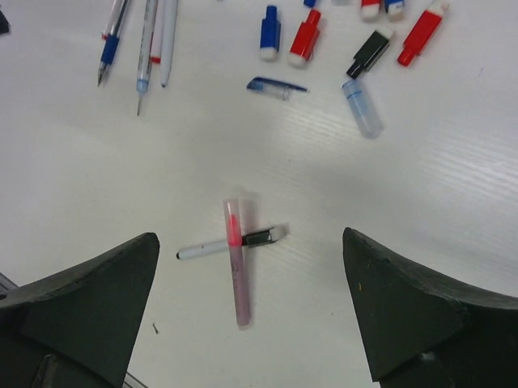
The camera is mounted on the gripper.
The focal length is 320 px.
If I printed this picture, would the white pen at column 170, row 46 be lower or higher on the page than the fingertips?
higher

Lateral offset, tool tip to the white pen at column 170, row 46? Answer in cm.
7.8 cm to the left

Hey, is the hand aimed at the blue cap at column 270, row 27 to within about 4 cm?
yes

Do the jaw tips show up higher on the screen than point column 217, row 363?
yes

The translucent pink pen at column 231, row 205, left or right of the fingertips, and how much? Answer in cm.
2.0 cm to the left

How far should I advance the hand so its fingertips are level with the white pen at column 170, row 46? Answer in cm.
21.7 cm

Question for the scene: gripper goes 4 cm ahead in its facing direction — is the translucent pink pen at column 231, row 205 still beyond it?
yes

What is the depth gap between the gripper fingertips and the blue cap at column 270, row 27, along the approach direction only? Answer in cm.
17.7 cm

